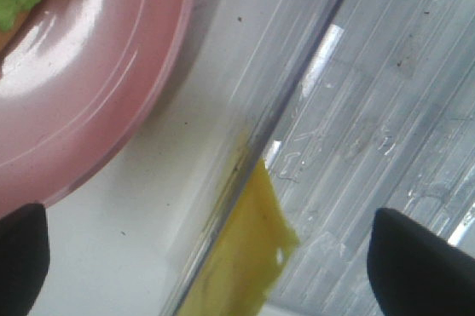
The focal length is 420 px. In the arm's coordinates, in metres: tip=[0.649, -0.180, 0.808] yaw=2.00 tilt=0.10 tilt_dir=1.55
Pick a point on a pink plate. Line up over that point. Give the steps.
Pink plate: at (80, 77)
Spot straight below the gripper: (213, 237)
Gap right in the picture ≈ -0.043 m
Gap up in the picture ≈ 0.029 m
Picture right, in the arm's axes = (cos(yaw), sin(yaw)) = (cos(2.00), sin(2.00)) = (-0.416, 0.909)
Picture up, in the arm's axes = (-sin(yaw), cos(yaw)) = (-0.909, -0.416)
Move = gap right * picture right + gap up * picture up = -0.043 * (-0.416, 0.909) + 0.029 * (-0.909, -0.416) = (-0.008, -0.051) m
New position = tip + move = (0.649, -0.180) + (-0.008, -0.051) = (0.641, -0.231) m
Distance to move = sqrt((-0.008)^2 + (-0.051)^2) = 0.052 m
Already lined up (within 0.02 m)? 0.052 >= 0.02, so no
